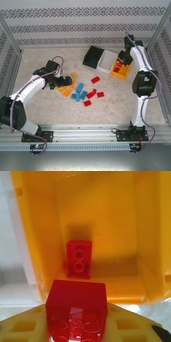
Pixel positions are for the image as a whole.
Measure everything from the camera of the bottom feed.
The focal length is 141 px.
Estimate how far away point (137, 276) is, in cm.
19.1
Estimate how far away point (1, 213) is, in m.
0.21
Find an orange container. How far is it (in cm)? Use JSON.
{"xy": [153, 224], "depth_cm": 12.2}
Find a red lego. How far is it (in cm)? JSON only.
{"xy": [76, 301], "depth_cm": 7.1}
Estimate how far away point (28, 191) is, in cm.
12.4
